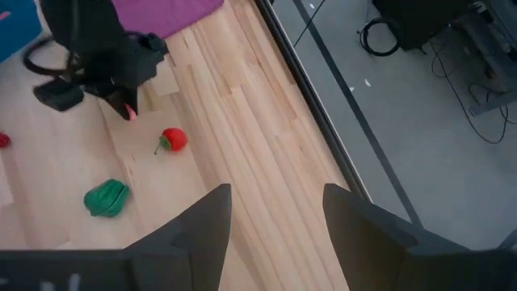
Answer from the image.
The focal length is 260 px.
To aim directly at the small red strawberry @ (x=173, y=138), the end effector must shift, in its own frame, down.
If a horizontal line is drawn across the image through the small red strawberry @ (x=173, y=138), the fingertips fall below it.
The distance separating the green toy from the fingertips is 13.3 inches.
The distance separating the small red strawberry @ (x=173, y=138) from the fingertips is 13.8 inches.
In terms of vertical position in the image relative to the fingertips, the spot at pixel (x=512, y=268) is further down.
